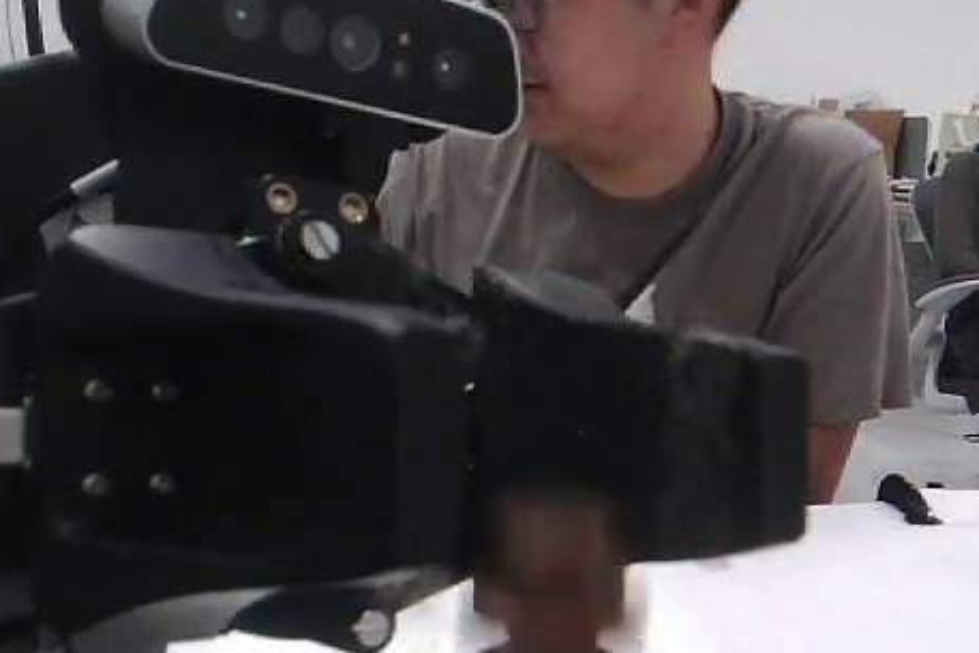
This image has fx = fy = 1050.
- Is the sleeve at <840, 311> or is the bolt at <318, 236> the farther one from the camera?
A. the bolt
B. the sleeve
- B. the sleeve
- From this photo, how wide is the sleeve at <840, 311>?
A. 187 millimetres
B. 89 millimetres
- B. 89 millimetres
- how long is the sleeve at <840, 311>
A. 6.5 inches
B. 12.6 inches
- A. 6.5 inches
